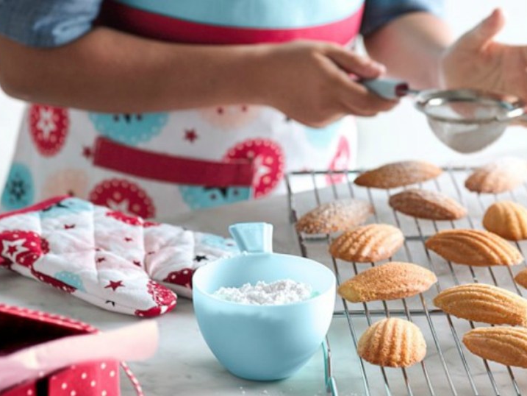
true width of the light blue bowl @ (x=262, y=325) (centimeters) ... 10.2
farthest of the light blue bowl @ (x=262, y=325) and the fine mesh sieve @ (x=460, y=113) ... fine mesh sieve
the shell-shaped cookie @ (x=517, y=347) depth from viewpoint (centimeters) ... 103.1
